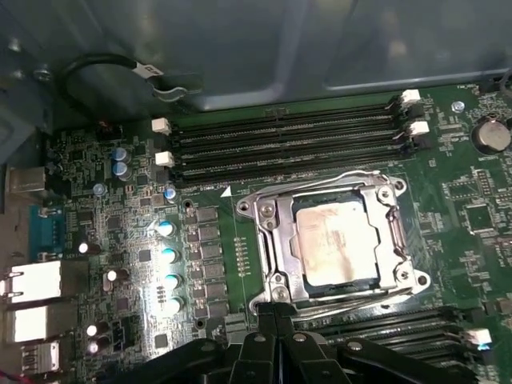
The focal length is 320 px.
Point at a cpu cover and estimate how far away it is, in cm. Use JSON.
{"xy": [274, 241], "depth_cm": 17.6}
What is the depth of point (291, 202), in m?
0.181
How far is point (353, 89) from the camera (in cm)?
19.8
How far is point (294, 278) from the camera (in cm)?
17.1
